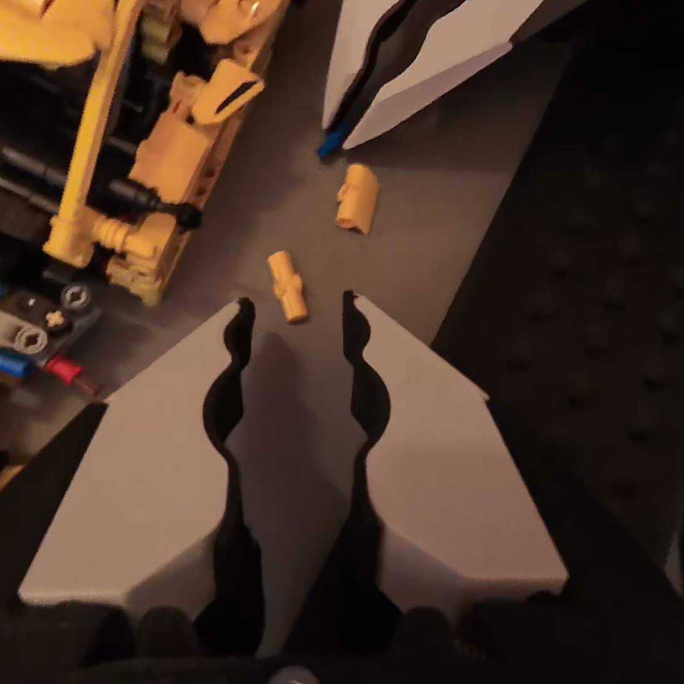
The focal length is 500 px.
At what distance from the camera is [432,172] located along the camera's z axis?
0.711 ft

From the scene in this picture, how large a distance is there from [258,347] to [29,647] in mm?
124

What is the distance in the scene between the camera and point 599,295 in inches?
7.82

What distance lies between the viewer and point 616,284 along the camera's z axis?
0.202 m

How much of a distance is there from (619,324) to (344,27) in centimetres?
14.5

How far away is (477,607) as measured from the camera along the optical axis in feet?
0.209

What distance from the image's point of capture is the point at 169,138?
138 mm

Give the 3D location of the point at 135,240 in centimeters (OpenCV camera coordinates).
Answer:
(-5.4, -2.6, 12.6)

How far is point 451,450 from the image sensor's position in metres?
0.085

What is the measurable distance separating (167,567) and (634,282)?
0.201 m

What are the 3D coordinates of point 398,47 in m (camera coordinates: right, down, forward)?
(0.023, -0.129, 0.225)

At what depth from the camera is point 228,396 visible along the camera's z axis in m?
0.100

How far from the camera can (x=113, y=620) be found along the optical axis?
0.058 metres

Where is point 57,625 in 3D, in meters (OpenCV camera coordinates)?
(-0.034, 0.033, 0.056)

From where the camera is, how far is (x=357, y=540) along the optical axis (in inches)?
6.21
